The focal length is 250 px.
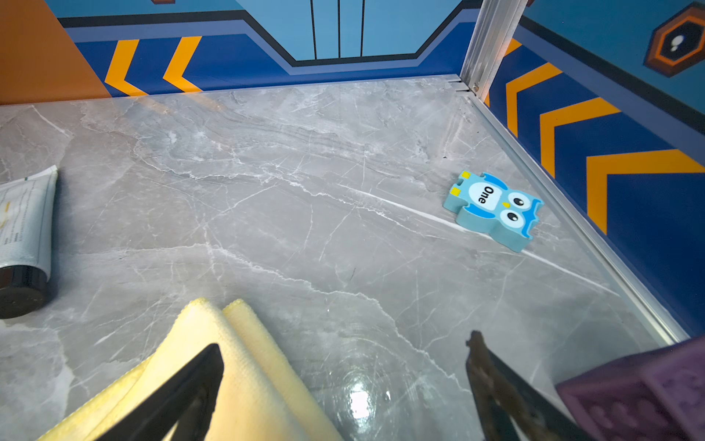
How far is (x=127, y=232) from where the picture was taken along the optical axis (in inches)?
8.49

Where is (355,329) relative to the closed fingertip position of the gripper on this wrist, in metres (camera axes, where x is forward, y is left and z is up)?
(0.074, -0.007, -0.023)

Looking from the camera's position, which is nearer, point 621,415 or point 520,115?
point 621,415

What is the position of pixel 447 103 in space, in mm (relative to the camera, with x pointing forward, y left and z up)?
(348, -144, 146)

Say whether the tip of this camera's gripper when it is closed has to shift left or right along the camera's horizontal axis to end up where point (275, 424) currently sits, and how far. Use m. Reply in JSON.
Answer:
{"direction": "left", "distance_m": 0.033}

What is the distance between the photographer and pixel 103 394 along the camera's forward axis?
5.41 inches

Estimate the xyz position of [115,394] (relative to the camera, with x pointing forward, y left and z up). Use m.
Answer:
(0.138, 0.127, -0.094)

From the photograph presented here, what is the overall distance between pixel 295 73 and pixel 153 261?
0.335 metres

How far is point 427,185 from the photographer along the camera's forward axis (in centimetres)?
25.2

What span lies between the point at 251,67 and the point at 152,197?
0.256 metres

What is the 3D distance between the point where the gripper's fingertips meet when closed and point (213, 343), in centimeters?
5.0

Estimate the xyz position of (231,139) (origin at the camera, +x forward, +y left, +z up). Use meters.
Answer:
(0.295, 0.135, 0.084)

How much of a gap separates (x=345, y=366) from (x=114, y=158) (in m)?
0.317

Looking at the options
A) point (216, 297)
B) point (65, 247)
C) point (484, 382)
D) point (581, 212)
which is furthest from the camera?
point (581, 212)

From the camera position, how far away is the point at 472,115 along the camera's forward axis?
1.088 ft

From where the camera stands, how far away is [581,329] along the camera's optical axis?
170 mm

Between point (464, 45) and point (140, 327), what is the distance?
0.542m

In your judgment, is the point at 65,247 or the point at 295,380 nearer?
the point at 295,380

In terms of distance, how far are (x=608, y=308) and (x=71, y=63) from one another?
663 millimetres

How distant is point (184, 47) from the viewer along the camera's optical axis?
0.361 meters

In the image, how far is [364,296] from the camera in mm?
183

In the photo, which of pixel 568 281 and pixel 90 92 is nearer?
pixel 568 281

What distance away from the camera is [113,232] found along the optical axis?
21.6cm

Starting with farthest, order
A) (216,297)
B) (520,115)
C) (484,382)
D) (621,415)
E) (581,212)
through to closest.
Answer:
(520,115), (581,212), (216,297), (621,415), (484,382)

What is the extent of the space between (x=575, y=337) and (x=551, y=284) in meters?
0.036

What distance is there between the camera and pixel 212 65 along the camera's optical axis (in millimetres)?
382

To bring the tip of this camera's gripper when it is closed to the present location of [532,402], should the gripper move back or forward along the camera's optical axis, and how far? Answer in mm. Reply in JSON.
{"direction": "back", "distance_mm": 29}
